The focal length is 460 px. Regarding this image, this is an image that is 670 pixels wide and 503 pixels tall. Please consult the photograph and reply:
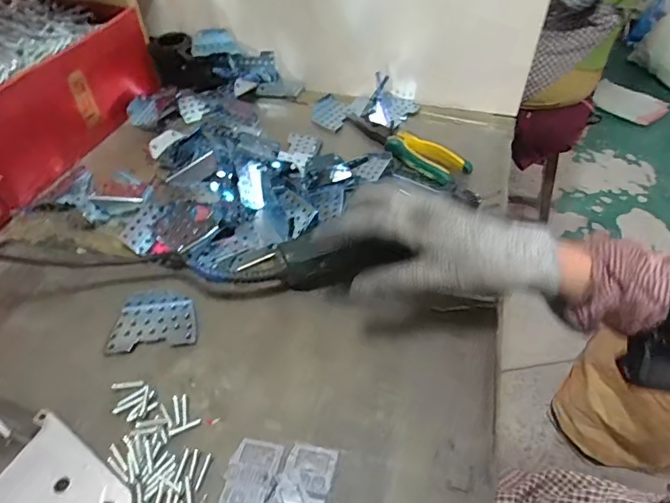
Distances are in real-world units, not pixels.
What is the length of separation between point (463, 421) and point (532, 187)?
161.2 cm

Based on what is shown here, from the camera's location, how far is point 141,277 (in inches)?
17.36

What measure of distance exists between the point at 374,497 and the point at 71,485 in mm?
196

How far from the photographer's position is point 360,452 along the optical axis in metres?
0.32

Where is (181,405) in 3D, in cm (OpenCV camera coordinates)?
(-11.3, 11.4, 34.5)

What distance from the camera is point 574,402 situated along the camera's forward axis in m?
1.02

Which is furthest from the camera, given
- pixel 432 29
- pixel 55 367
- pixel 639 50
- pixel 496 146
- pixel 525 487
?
pixel 639 50

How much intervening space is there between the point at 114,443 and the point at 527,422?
41.14 inches

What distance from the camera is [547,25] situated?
994 millimetres

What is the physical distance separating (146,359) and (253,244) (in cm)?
13.8

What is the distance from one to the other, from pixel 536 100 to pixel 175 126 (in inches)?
35.42

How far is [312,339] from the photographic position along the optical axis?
38.1 centimetres

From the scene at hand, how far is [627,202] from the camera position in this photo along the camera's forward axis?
160.4 cm

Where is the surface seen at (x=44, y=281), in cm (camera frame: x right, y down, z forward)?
(-26.3, 2.8, 43.6)

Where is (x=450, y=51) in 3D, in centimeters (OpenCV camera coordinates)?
(25.6, -43.8, 99.3)

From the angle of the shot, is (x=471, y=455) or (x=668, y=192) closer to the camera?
(x=471, y=455)

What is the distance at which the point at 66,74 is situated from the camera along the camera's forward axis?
535mm

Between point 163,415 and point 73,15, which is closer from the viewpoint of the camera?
point 163,415

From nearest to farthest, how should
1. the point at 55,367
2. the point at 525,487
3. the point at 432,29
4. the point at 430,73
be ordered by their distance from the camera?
the point at 55,367
the point at 525,487
the point at 432,29
the point at 430,73

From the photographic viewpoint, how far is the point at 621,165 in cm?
170.7

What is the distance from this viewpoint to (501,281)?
328 millimetres

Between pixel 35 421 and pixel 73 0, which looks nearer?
pixel 35 421

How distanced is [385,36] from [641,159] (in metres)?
1.26
